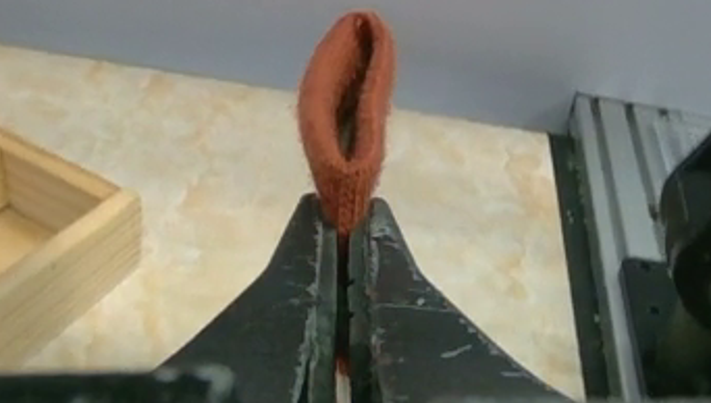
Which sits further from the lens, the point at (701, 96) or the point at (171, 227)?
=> the point at (701, 96)
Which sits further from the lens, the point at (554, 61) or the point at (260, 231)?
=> the point at (554, 61)
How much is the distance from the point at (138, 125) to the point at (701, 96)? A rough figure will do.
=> approximately 47 cm
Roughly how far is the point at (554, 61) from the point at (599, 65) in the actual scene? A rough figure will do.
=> approximately 4 cm
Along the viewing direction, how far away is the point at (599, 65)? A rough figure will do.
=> approximately 76 cm
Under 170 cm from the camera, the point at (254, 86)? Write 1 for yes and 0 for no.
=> 1
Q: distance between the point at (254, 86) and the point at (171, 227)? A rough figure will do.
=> approximately 19 cm
